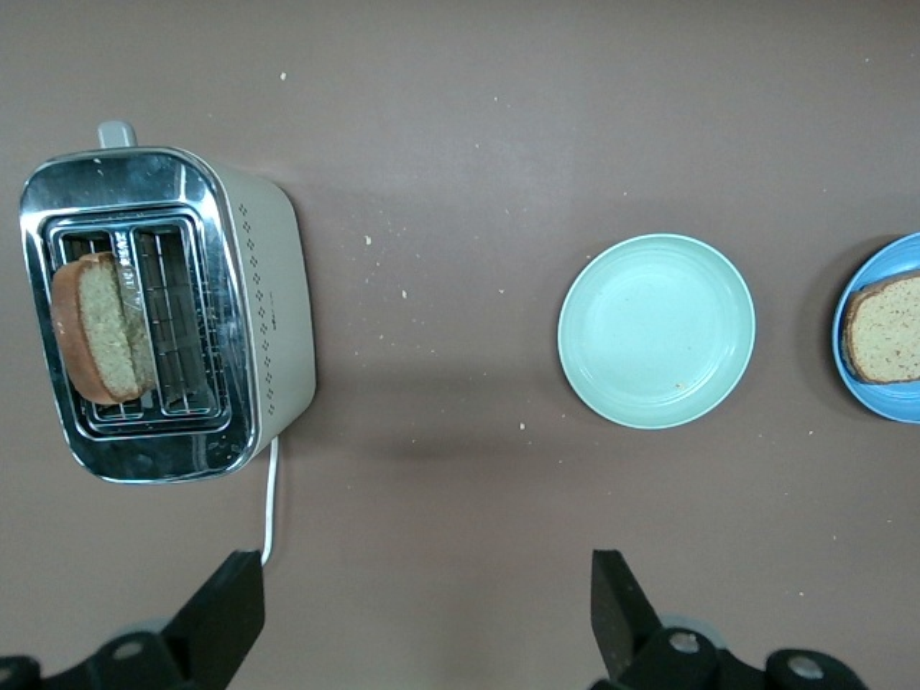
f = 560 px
Question: What is the position of the toaster relative to the gripper's fingertip point, as x, y, z in m with camera axes x right, y forward, z up?
Answer: (-0.175, 0.228, 0.148)

Question: From the spot where the gripper fingertips meet, where is the slice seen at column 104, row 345? I want three numbers in m, along the camera axes x right, y forward, z up.
Answer: (-0.235, 0.211, 0.066)

